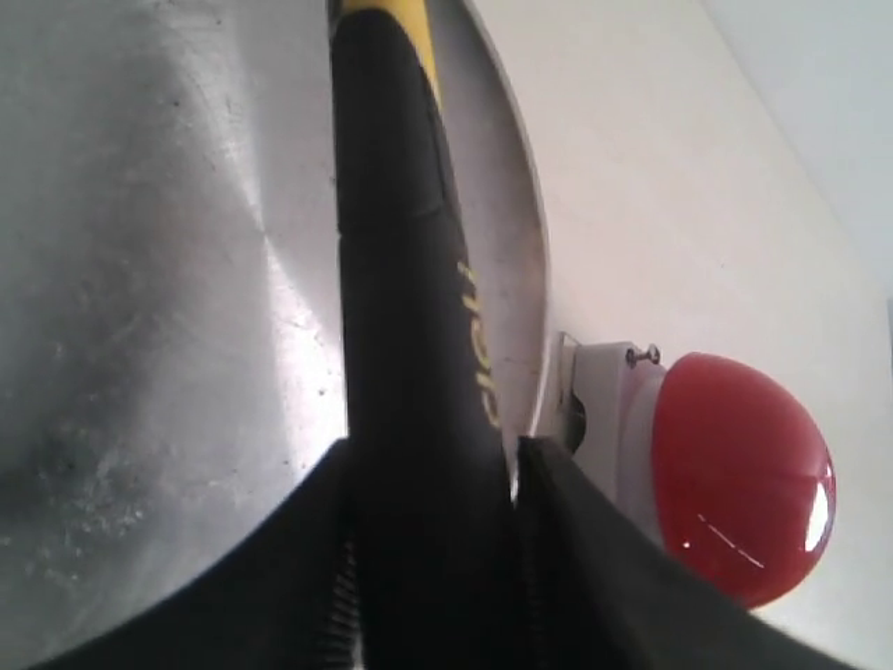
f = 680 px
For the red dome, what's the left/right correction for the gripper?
right: 0.094 m

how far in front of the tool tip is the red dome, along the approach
0.085 m

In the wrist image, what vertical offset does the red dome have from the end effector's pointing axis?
down: 0.062 m

